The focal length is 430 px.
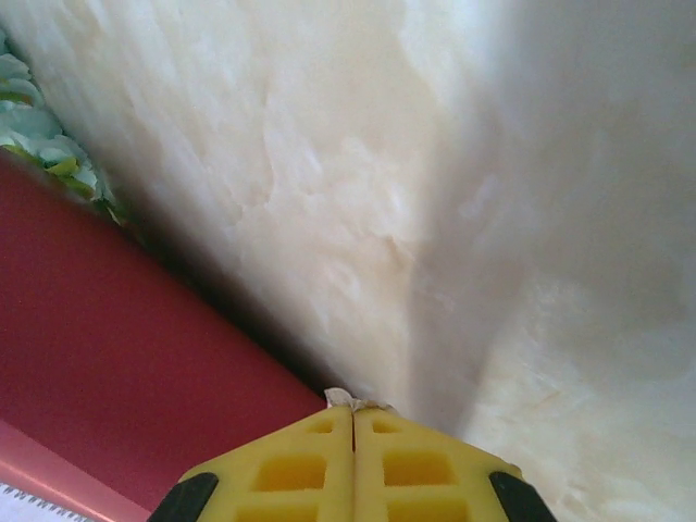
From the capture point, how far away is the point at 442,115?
0.08 m

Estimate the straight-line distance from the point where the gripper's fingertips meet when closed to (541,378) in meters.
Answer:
0.05

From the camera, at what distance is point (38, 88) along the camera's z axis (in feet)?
0.78

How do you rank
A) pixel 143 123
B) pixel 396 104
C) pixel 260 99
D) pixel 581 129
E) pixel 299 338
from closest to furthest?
1. pixel 581 129
2. pixel 396 104
3. pixel 260 99
4. pixel 143 123
5. pixel 299 338

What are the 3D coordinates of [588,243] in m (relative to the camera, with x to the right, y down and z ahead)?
(0.042, -0.004, 0.074)

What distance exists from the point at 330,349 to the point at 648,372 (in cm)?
12.0

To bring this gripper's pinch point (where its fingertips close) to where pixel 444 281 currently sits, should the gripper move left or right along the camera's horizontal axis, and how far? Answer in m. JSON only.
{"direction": "right", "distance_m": 0.023}

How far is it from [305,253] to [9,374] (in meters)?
0.10

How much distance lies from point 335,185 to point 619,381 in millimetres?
79

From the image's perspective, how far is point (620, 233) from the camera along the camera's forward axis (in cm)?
7.0

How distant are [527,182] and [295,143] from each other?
0.06 meters

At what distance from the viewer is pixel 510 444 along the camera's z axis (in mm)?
130

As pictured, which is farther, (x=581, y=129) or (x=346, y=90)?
(x=346, y=90)

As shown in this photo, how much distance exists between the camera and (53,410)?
0.14 metres

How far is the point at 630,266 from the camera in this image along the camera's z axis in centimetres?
7.2

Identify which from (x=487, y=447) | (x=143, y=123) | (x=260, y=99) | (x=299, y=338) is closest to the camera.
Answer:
(x=260, y=99)

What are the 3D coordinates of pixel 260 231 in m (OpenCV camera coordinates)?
(-0.033, -0.013, 0.159)

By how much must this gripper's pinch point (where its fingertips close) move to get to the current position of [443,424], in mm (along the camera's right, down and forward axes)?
(33, 22, 59)

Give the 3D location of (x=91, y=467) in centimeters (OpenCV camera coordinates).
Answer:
(-8.4, 6.6, 13.9)

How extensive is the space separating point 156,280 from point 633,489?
0.617 feet

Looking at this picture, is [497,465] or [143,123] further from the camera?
[143,123]

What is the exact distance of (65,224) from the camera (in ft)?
0.61

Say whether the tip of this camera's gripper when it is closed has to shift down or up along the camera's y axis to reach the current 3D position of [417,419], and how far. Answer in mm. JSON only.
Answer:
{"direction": "down", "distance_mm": 24}

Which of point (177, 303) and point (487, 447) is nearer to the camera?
point (487, 447)

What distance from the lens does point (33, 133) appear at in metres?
0.23

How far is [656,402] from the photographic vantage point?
85mm
